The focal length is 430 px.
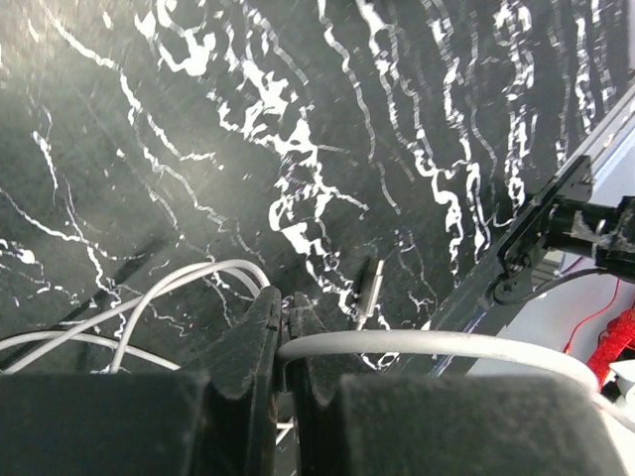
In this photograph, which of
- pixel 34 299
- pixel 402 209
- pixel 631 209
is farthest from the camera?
pixel 631 209

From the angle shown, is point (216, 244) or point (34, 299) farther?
point (216, 244)

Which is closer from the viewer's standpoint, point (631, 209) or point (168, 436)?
point (168, 436)

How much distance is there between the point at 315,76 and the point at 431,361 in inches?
12.73

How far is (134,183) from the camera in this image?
0.745 feet

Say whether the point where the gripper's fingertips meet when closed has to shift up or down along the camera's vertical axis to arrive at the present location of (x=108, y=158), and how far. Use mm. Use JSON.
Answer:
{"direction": "up", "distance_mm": 61}

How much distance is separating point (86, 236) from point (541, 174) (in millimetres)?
483

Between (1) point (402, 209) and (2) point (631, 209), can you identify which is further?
(2) point (631, 209)

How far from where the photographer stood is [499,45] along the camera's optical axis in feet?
1.311

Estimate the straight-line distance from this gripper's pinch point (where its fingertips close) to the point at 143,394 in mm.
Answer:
118

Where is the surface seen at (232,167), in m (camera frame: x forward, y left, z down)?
(0.262, 0.052, -0.044)

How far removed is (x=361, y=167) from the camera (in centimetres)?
32.9

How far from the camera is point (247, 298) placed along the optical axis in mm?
293

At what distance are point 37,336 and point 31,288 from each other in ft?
0.089

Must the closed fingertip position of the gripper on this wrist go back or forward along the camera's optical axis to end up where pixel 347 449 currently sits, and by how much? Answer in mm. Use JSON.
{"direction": "back", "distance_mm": 117}

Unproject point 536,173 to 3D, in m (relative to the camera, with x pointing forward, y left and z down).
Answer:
(0.502, -0.248, -0.074)

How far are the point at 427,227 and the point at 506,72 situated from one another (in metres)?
0.168

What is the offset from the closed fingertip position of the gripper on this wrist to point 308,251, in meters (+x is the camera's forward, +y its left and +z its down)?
(0.167, -0.005, -0.009)

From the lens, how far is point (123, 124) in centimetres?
21.6

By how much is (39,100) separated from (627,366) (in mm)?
889

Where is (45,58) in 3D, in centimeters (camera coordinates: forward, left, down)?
(18.8, 12.5, -8.3)

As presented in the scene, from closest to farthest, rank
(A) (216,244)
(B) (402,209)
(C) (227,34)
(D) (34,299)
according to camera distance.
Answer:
(D) (34,299)
(C) (227,34)
(A) (216,244)
(B) (402,209)

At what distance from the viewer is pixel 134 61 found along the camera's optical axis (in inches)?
8.36

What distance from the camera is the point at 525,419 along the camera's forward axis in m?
0.032

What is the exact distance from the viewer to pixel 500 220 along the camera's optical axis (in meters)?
0.478

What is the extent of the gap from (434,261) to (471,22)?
21.1cm

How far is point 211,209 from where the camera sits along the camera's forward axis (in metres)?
0.260
